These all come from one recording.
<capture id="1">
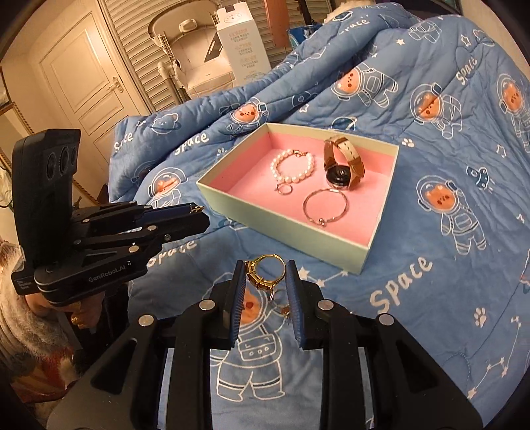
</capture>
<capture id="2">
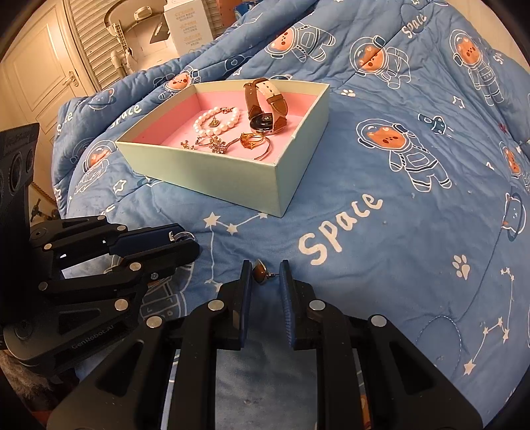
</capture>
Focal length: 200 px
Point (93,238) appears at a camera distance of 4.1 in.
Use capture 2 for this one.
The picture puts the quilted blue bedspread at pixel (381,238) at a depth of 4.8 in.
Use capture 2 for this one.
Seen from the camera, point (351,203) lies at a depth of 5.6 in.
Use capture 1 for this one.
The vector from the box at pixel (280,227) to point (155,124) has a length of 12.6 in.
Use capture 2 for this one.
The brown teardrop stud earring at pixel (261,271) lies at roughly 4.8 in from the camera.
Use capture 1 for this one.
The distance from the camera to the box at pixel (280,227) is 7.3 in.
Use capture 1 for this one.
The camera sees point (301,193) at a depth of 9.8 in.
